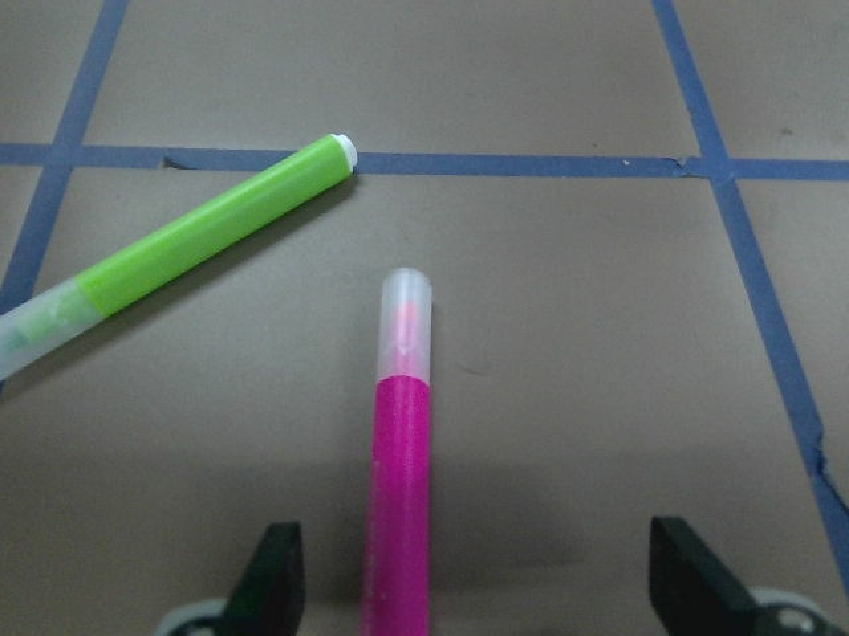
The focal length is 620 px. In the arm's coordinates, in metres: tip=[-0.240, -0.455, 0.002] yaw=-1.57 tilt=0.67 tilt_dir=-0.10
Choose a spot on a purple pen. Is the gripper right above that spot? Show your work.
Purple pen: at (395, 610)
Going straight down, the gripper lands at: (470, 543)
Error right in the image ≈ -0.020 m
Error up in the image ≈ -0.017 m
Image right, in the arm's axes = (cos(yaw), sin(yaw)) = (cos(-1.57), sin(-1.57)) = (0.001, -1.000)
Image up, in the arm's axes = (-sin(yaw), cos(yaw)) = (1.000, 0.001)
Move = error right · image right + error up · image up = -0.020 · (0.001, -1.000) + (-0.017) · (1.000, 0.001) = (-0.017, 0.020) m
New position = tip + move = (-0.240, -0.455) + (-0.017, 0.020) = (-0.257, -0.435) m
Distance to move = √((-0.017)² + 0.020²) = 0.026 m
Lined up (within 0.02 m)? 0.026 ≥ 0.02, so no
